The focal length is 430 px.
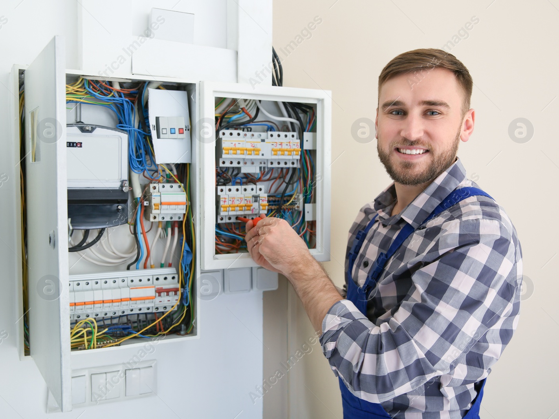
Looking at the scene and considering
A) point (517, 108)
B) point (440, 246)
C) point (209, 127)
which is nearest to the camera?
point (440, 246)

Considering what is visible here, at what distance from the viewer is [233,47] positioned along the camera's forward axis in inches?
51.4

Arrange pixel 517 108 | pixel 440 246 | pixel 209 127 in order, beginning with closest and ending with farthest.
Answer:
pixel 440 246 < pixel 209 127 < pixel 517 108

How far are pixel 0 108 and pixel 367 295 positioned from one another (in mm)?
1076

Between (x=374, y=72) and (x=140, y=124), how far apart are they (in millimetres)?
867

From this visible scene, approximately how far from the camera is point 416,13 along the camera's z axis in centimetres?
165

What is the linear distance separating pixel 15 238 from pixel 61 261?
0.52 meters

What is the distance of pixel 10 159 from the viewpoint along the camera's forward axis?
1161 millimetres

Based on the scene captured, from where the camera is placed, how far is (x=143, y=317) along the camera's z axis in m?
1.28

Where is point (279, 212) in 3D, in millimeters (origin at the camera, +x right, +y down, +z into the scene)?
(2, 9, 1355)

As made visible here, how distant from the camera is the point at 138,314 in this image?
127cm

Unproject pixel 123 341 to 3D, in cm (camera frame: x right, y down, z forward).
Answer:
(-43, 37, 121)

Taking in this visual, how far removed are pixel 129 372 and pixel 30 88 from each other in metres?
0.83

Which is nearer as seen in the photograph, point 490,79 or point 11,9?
point 11,9

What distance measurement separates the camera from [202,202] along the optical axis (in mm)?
1160

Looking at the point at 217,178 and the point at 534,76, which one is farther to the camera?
the point at 534,76

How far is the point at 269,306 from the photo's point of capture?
1488 mm

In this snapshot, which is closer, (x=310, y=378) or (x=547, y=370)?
(x=310, y=378)

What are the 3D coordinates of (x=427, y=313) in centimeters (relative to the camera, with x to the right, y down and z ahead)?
(29, 20, 82)

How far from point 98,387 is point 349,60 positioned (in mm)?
1349

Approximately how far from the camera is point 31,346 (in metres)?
1.08

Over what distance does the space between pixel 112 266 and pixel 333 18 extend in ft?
3.66

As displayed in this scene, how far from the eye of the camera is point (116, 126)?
4.05ft
